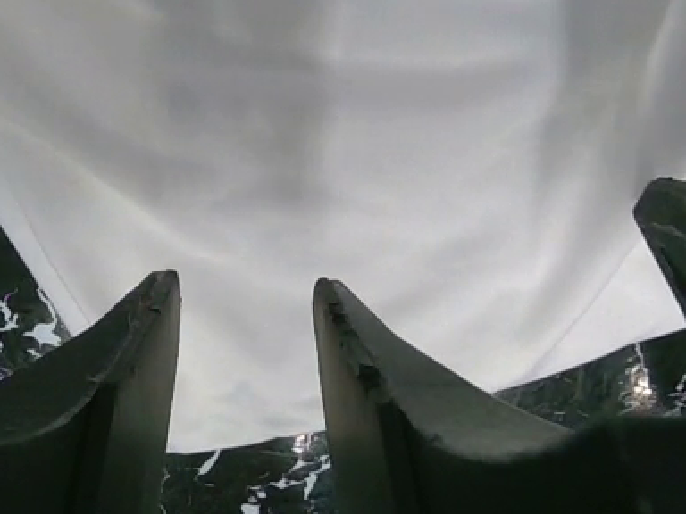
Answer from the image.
Would you say point (134,489) or point (172,63) is farther from the camera?
Point (172,63), I'd say.
Is the camera closer to point (672,309) than to point (458,254)?
nope
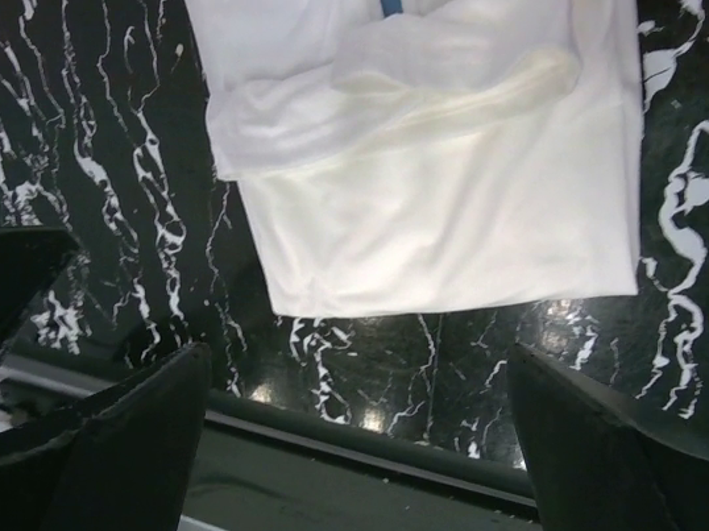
Would you say point (328,3) or point (602,486) is farther from the camera?
Point (328,3), I'd say.
Is the camera closer to point (647,353) than to point (90,135)?
yep
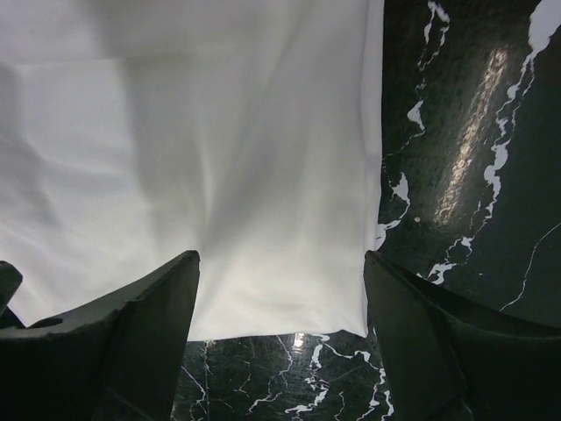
Would you say point (199,84) or point (259,346) is farther from the camera?
Point (259,346), I'd say.
Is the camera closer to point (133,311) than to point (448,196)?
yep
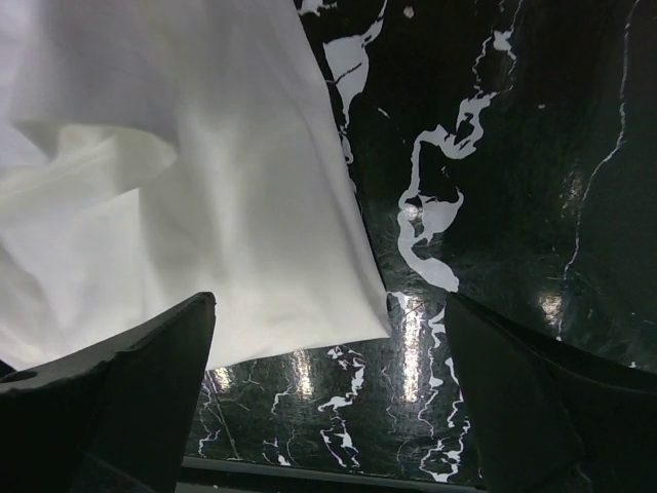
Would you say point (492,269) or point (571,135) is farther from the camera?
Point (492,269), I'd say.
Is the camera closer to point (253,128) than to point (284,419)?
yep
